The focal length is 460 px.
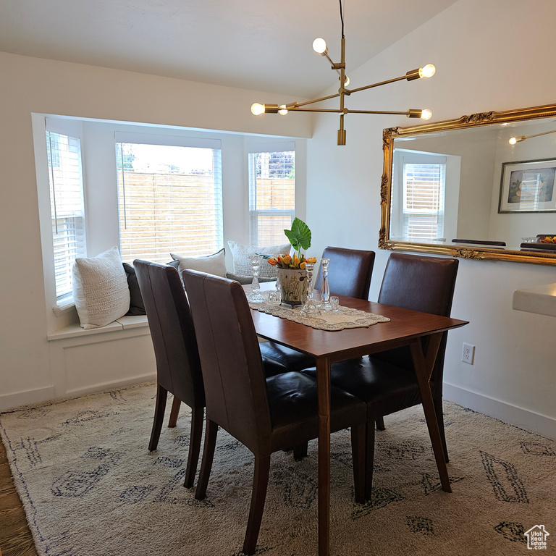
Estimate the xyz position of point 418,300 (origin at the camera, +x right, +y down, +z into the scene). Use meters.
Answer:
(0.76, 0.12, 2.50)

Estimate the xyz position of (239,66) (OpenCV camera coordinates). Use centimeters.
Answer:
(-29, -156, 342)

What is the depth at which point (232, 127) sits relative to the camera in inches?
148

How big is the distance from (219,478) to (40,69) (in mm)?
2657

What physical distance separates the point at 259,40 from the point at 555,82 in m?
1.84

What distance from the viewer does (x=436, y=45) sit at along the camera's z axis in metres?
3.06

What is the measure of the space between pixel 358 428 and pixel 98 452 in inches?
56.8

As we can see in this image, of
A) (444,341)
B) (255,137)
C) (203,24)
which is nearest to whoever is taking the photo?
(444,341)

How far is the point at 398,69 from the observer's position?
333cm

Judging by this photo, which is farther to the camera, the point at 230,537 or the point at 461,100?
the point at 461,100

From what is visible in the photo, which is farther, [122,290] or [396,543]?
[122,290]

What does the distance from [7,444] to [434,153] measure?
3.21 metres

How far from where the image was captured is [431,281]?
2.43 meters

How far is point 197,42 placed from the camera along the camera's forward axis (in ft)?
9.95

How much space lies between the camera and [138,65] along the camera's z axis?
10.4ft

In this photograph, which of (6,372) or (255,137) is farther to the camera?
(255,137)

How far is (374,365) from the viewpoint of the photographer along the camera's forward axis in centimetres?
241

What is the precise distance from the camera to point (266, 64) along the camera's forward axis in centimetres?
346

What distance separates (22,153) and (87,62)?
0.73m

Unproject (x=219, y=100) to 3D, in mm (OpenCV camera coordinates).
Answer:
(-461, -1407, 3660)

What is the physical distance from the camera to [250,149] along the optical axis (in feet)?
14.6

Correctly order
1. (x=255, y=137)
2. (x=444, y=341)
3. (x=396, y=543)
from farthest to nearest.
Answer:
(x=255, y=137) → (x=444, y=341) → (x=396, y=543)

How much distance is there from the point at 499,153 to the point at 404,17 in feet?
3.60
